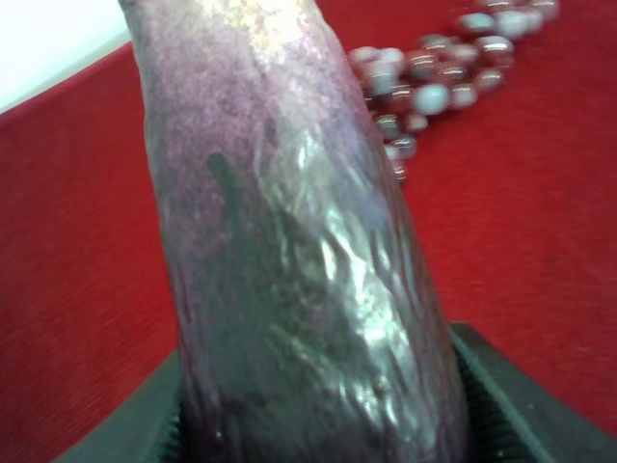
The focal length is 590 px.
camera to the point at x=61, y=431 distance pls
(Unit: centimeters) Round it. Leave out the unit.
32
Estimate depth: the point at x=575, y=169. (Unit: centimeters) Round it. Leave out the unit.
37
how far apart the point at x=419, y=439 and the point at x=286, y=127
(Unit: centimeters) Round it. Leave out the unit.
5
